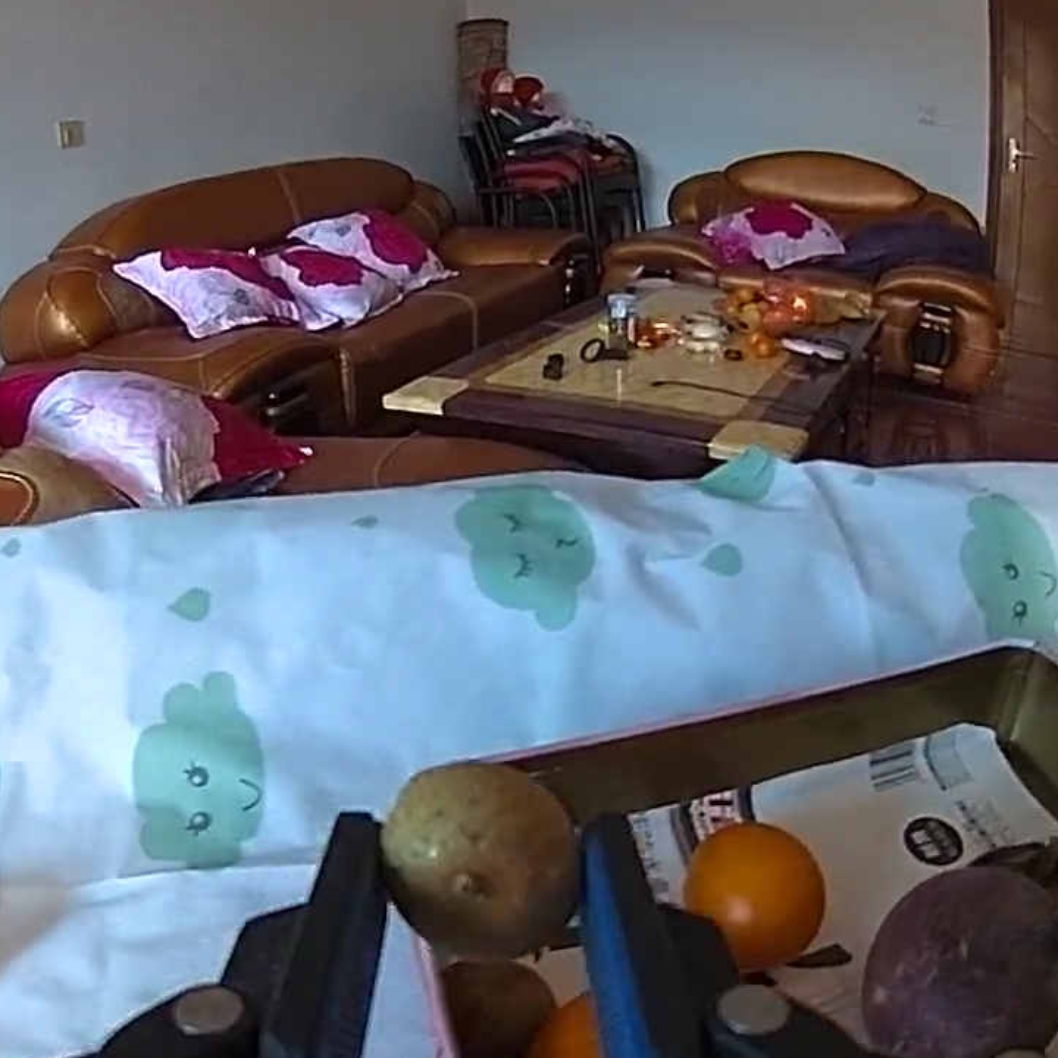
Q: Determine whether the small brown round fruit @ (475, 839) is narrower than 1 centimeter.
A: No
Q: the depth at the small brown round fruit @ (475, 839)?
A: Approx. 10.6 centimeters
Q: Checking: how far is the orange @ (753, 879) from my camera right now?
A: Approx. 19.6 centimeters
